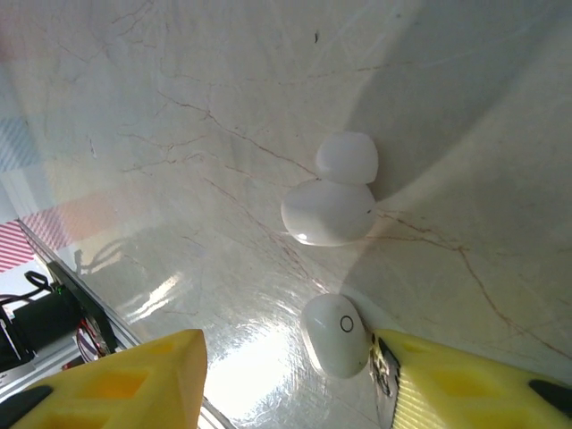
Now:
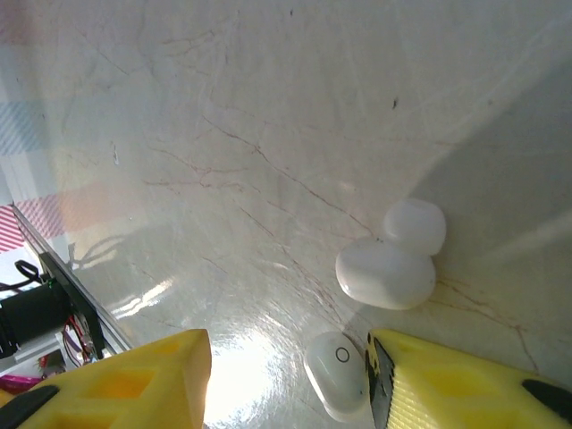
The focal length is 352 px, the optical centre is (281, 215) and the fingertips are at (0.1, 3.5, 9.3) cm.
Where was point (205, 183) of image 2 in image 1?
[171, 160]
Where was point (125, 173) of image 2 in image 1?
[104, 166]
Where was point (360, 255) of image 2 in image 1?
[300, 196]
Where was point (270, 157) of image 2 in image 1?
[220, 120]
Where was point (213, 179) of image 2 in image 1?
[176, 153]
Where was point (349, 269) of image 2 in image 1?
[291, 212]
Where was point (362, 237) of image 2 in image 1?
[305, 180]
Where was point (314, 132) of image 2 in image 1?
[252, 85]
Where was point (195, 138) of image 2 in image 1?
[155, 115]
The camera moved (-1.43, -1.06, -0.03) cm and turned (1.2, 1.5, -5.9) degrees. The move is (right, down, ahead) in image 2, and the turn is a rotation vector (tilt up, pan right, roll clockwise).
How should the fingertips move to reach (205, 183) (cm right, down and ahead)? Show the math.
Same point in image 1: (171, 160)
Lens distortion: small
With the camera's turn undone = (171, 160) rotated by (-1.2, -1.5, 5.9) degrees = (167, 156)
Parallax in x = 167 − 205 = -38 px
Pixels from centre = 167 − 281 = -114 px
Depth = (focal length × move right − pixels from centre × move ahead) / parallax = (352 × (-1.43) − (-114) × (-0.03)) / (-38) = (-503.36 − 3.42) / (-38) = -506.78 / (-38) = 13.3 cm
Right of the camera = (x − centre x) × depth / focal length = (205 − 281) × 13.3 / 352 = -2.9 cm
Down from the camera = (y − centre y) × depth / focal length = (183 − 215) × 13.3 / 352 = -1.2 cm
Offset = (right, down, depth) − fingertips = (-2.9, -1.2, 13.3) − (0.1, 3.5, 9.3) = (-3.0, -4.7, 4.0) cm
Between the fingers? no
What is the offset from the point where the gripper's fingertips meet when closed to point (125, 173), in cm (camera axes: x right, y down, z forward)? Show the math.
Same point in image 1: (104, 166)
Lens distortion: small
With the camera's turn undone = (104, 166) rotated by (-1.2, -1.5, 5.9) degrees = (99, 154)
Parallax in x = 99 − 125 = -26 px
Pixels from centre = 99 − 281 = -182 px
Depth = (focal length × move right − pixels from centre × move ahead) / parallax = (352 × (-1.43) − (-182) × (-0.03)) / (-26) = (-503.36 − 5.46) / (-26) = -508.82 / (-26) = 19.6 cm
Right of the camera = (x − centre x) × depth / focal length = (125 − 281) × 19.6 / 352 = -8.7 cm
Down from the camera = (y − centre y) × depth / focal length = (173 − 215) × 19.6 / 352 = -2.3 cm
Offset = (right, down, depth) − fingertips = (-8.7, -2.3, 19.6) − (0.1, 3.5, 9.3) = (-8.8, -5.8, 10.3) cm
Between the fingers? no
